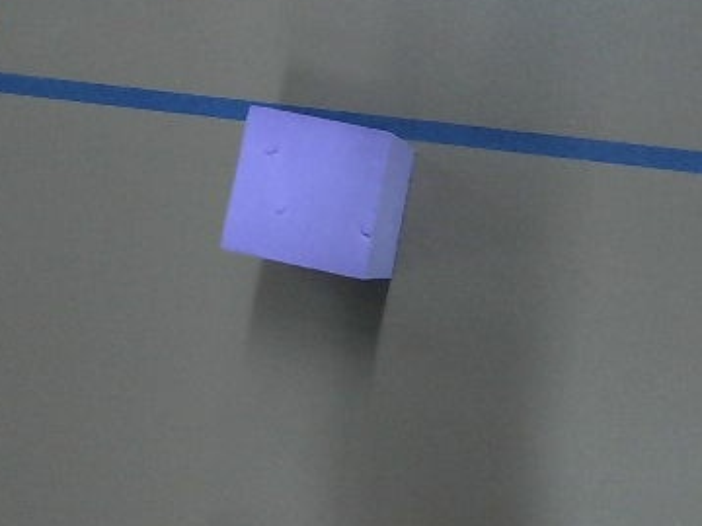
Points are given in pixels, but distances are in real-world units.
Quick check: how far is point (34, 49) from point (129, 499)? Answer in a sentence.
The direct distance between point (34, 49) and point (129, 499) works out to 8.8 inches.
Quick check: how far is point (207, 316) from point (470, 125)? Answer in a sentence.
The direct distance between point (207, 316) and point (470, 125) works out to 6.0 inches.
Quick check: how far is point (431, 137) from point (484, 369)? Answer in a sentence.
The direct distance between point (431, 137) and point (484, 369) works out to 4.3 inches.
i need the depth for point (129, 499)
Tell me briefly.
The depth at point (129, 499) is 17.6 inches.
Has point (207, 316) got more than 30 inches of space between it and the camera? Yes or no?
no
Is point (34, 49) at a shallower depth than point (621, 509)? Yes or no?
no
